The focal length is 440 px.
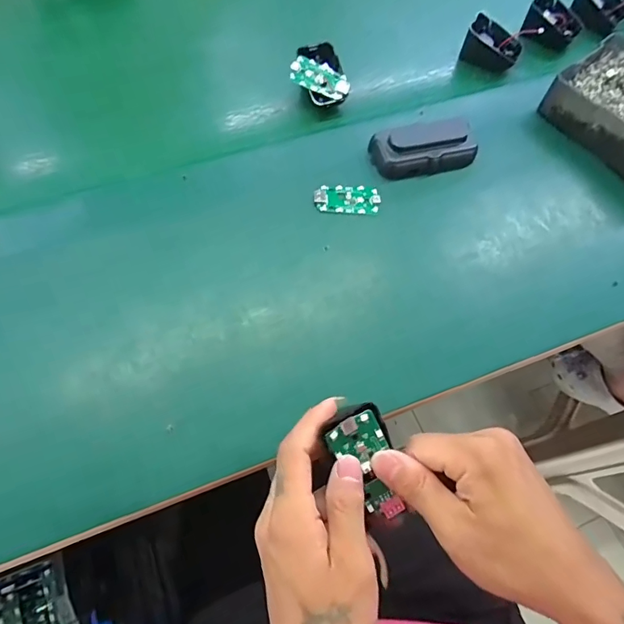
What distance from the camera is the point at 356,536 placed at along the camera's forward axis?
24.1 centimetres

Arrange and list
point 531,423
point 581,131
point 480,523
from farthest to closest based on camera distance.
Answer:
1. point 531,423
2. point 581,131
3. point 480,523

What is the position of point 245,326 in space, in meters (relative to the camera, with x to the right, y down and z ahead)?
(-0.057, 0.012, 0.378)

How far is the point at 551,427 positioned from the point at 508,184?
75.9 centimetres

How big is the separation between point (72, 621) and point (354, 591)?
0.823ft

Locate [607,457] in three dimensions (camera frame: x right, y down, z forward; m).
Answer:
(0.505, 0.248, 0.753)

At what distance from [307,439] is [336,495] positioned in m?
0.035

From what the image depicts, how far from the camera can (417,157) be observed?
445 millimetres

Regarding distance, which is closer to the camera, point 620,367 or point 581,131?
point 581,131

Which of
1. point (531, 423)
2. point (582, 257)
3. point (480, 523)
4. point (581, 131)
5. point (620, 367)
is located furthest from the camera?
point (531, 423)

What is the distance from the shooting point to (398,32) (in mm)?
778

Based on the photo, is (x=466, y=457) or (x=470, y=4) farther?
(x=470, y=4)

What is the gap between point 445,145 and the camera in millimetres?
447

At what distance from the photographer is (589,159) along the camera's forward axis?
482 millimetres

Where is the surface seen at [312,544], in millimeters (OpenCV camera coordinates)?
(0, 121, 229)

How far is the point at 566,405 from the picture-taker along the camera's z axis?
3.209ft

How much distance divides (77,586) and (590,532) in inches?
40.95

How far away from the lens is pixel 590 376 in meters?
0.909

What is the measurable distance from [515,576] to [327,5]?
0.900m

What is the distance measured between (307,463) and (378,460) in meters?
0.044

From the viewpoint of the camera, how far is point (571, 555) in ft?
0.741

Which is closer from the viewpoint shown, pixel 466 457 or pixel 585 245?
pixel 466 457

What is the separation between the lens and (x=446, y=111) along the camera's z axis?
0.495m
